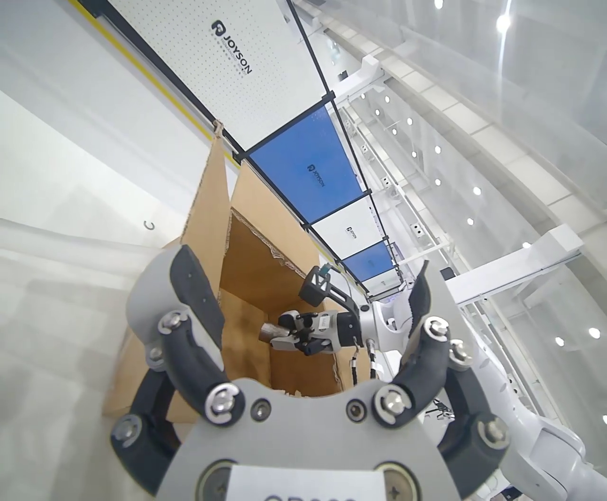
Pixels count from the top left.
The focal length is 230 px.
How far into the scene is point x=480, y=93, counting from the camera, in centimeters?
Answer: It's 463.0 centimeters away.
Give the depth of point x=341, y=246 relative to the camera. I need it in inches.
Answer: 160.4 inches.
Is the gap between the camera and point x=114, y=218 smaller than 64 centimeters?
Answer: yes
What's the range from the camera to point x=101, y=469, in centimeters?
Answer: About 19.7 centimeters.
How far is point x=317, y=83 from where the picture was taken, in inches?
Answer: Maybe 78.5 inches.
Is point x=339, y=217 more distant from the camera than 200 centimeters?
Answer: yes
